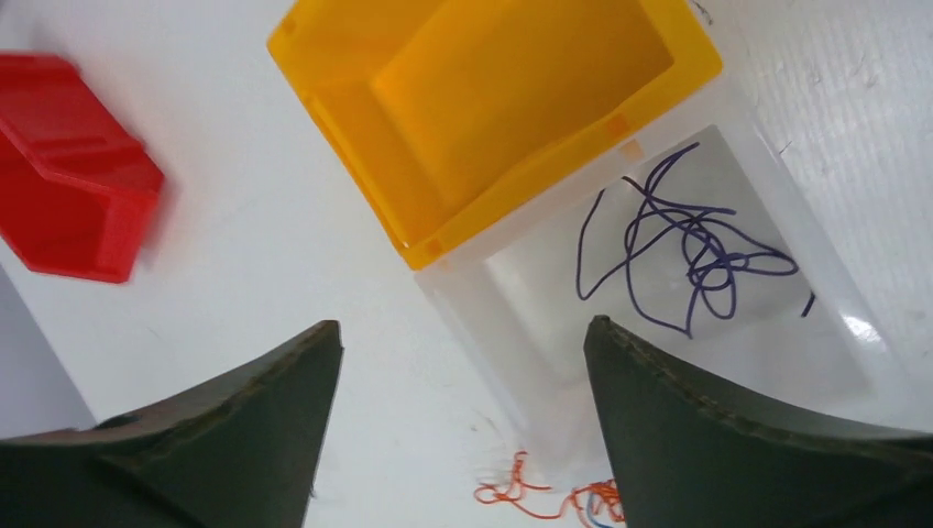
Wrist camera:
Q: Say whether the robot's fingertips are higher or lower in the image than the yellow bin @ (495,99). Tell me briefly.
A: In the image, the robot's fingertips appear lower than the yellow bin @ (495,99).
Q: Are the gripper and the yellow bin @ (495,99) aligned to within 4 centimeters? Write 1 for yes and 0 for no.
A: 1
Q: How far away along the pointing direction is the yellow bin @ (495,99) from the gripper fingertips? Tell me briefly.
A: 14.5 centimeters ahead.
